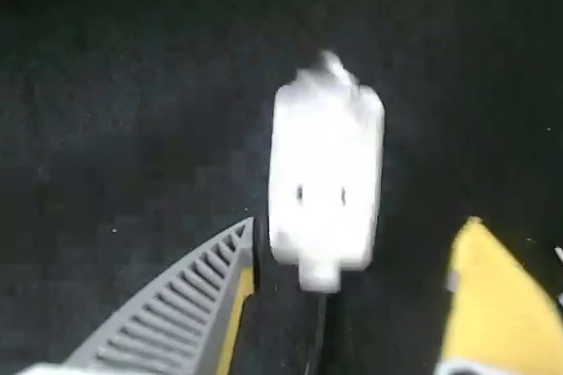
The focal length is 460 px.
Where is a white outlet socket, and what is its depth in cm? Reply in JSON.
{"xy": [326, 172], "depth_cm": 12.4}
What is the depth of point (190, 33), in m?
0.149
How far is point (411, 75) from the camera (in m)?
0.142
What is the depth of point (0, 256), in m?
0.149
